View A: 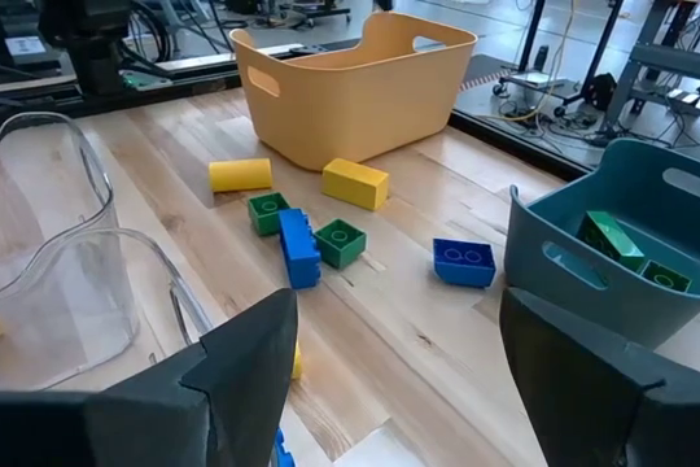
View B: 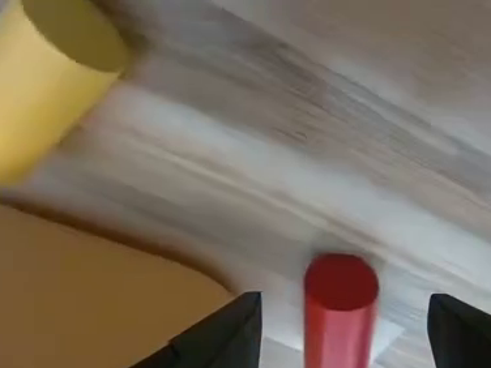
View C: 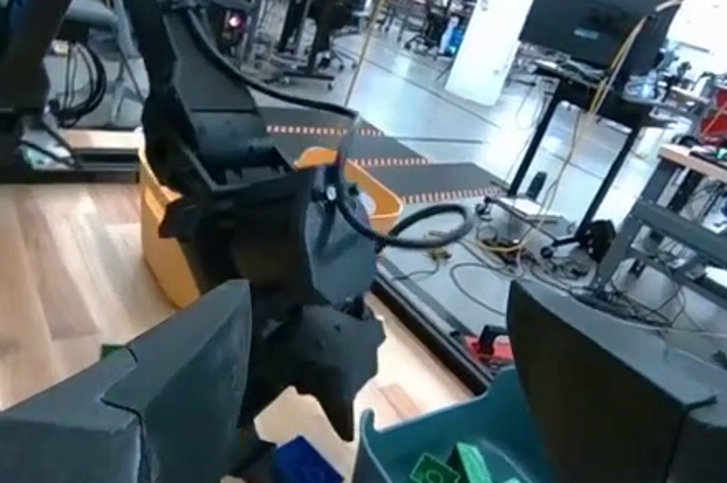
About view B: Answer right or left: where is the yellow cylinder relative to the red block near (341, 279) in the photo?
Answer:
left
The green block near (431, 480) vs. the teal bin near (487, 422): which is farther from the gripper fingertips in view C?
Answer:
the teal bin
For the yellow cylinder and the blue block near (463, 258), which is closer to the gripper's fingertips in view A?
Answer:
the blue block
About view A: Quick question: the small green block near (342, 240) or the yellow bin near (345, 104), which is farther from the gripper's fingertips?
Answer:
the yellow bin
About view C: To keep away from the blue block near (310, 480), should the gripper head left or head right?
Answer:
right
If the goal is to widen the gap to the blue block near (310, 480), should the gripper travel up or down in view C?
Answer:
up
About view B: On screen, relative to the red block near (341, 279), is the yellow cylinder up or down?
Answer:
up
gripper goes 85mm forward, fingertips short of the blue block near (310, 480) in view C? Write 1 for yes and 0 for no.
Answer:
1
